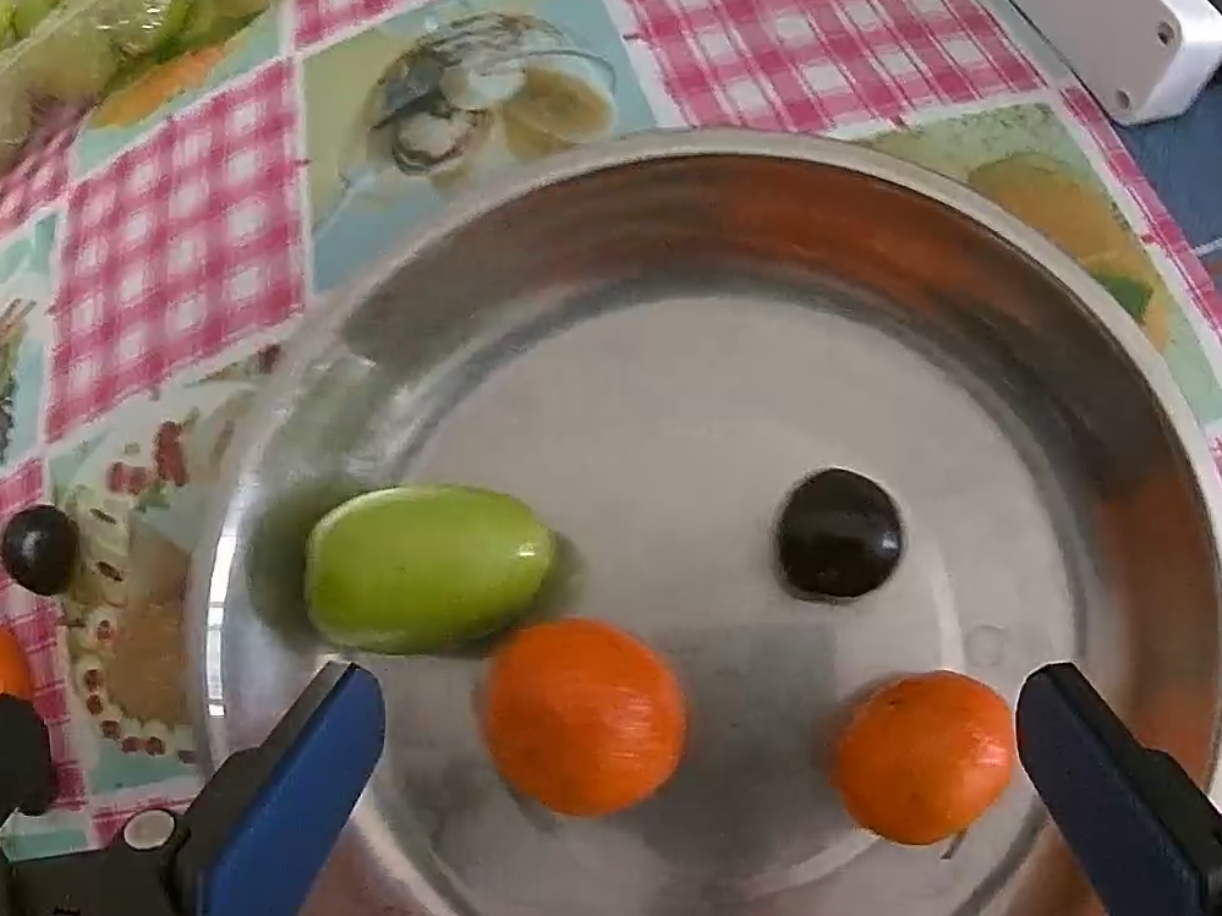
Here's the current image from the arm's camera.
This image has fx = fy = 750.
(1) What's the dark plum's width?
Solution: About 2.7 centimetres
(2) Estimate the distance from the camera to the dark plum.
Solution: About 14.8 centimetres
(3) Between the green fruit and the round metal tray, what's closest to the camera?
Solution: The green fruit
